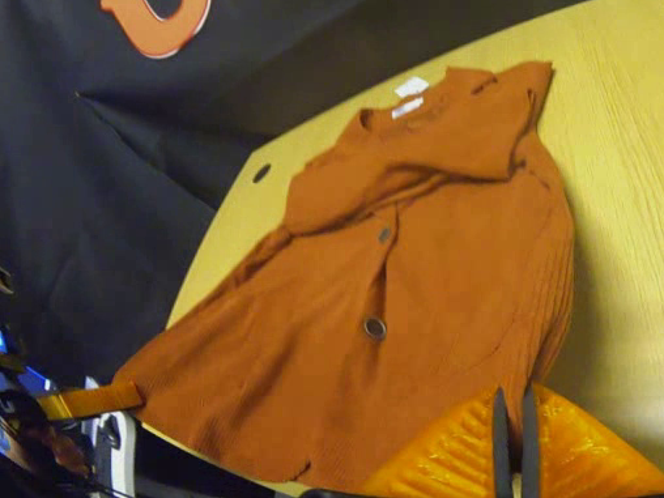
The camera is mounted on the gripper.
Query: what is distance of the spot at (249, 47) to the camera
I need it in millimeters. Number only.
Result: 737
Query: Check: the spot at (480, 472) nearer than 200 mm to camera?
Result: Yes
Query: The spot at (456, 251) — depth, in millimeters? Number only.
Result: 332
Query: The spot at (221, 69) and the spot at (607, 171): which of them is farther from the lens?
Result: spot at (221, 69)
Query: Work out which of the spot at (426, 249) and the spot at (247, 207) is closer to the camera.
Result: spot at (426, 249)
